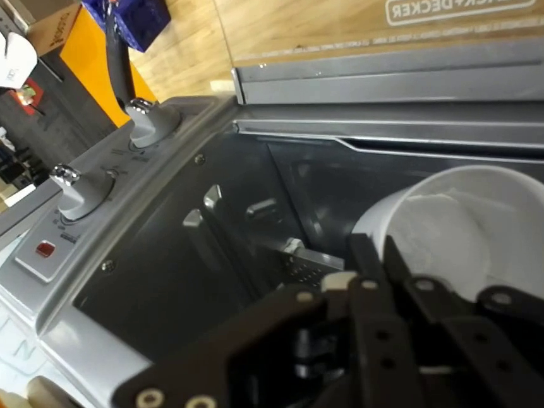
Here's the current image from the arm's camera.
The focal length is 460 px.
1. Which is at a greater distance from the camera, pixel 96,76 or pixel 161,139?
a: pixel 161,139 b: pixel 96,76
b: pixel 96,76
2. Is pixel 229,220 nearer than 43 cm to the camera or not?
a: Yes b: No
a: Yes
3. Find the real distance, not the image one, between pixel 214,405 and pixel 424,68.
a: 17.2 cm b: 31.6 cm
a: 17.2 cm
4. How far from the camera would you say pixel 214,405 is?
a: 5.1 cm b: 3.0 cm c: 1.8 cm d: 8.6 cm
d: 8.6 cm
5. Quick one: depth of pixel 424,68?
a: 46.4 cm b: 20.4 cm c: 70.1 cm d: 30.8 cm
b: 20.4 cm
6. Estimate how far from the lens pixel 340,65 is.
a: 23.2 cm b: 13.2 cm
a: 23.2 cm
